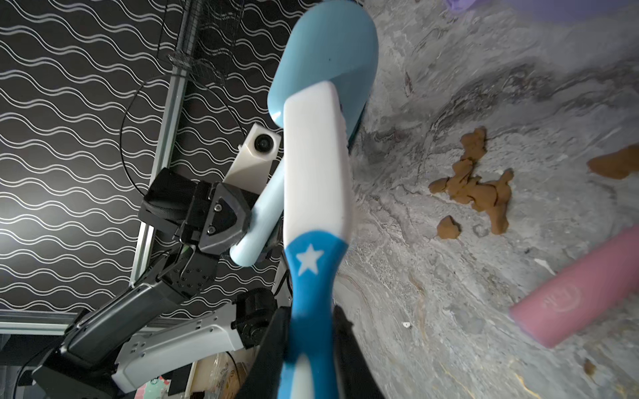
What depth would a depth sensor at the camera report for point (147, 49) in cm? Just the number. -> 51.0
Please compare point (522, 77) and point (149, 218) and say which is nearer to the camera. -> point (522, 77)
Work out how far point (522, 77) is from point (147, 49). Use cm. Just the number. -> 67.8
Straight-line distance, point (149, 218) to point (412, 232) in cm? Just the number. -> 34.0
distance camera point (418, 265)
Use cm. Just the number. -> 26.6
